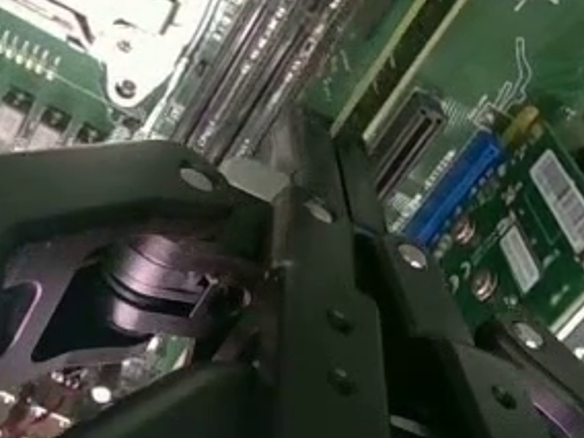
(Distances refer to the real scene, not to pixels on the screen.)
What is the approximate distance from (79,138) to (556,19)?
0.123m

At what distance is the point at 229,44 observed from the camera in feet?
0.651

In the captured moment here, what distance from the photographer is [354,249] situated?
0.443 ft

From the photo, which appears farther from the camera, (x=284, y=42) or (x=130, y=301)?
(x=284, y=42)

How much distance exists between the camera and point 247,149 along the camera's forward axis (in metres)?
0.212

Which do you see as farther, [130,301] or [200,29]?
[200,29]

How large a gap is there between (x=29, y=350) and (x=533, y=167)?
0.124 m

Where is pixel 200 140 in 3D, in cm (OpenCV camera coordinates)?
(-2.4, -2.0, 21.1)

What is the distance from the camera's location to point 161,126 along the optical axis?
21.0 centimetres

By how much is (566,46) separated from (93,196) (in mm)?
140

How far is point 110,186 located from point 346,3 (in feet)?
0.345

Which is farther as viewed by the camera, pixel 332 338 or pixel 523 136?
pixel 523 136

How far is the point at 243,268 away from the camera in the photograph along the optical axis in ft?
0.391

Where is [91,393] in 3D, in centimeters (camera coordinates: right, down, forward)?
(-6.2, 5.4, 25.2)

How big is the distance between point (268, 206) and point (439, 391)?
0.151 ft

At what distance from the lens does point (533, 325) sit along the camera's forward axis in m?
0.131

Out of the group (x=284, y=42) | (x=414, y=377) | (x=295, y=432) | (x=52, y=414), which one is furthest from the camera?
(x=52, y=414)

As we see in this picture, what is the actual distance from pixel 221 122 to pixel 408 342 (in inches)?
4.36

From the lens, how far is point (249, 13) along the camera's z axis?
194mm

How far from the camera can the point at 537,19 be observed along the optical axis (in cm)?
19.6

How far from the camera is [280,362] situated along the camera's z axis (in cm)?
8.6

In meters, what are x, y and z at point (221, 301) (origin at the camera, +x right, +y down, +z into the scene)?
(-0.010, 0.012, 0.119)

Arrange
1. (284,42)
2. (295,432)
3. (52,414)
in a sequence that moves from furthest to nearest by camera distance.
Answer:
(52,414)
(284,42)
(295,432)
